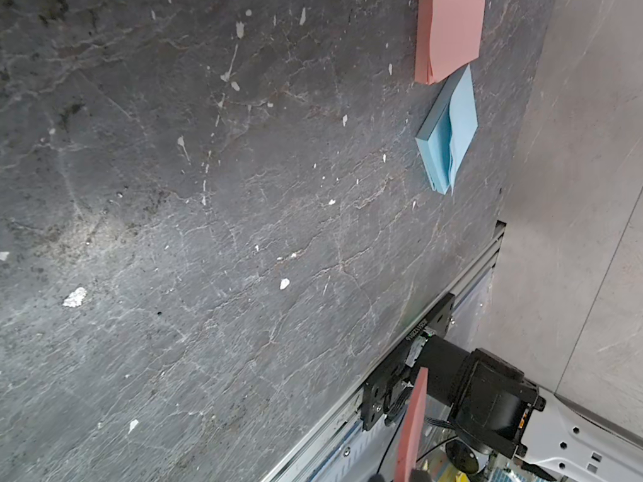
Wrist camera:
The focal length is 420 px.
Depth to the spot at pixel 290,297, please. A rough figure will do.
26 centimetres

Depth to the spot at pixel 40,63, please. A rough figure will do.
14 centimetres

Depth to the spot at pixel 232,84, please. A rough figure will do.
18 centimetres

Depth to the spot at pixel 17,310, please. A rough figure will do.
15 centimetres

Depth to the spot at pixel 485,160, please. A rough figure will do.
48 centimetres

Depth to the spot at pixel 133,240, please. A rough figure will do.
17 centimetres

